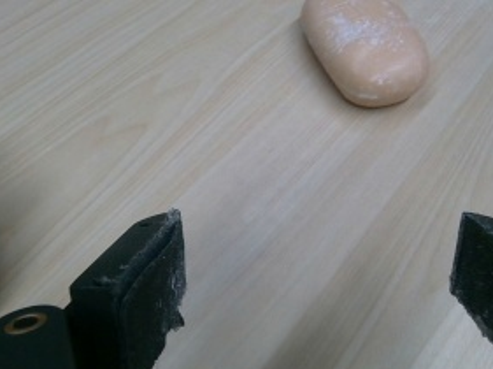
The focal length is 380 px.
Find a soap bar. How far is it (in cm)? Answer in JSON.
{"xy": [367, 44], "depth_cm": 19.5}
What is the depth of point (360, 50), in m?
0.194
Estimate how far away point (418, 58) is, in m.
0.197
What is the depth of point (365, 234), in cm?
17.5
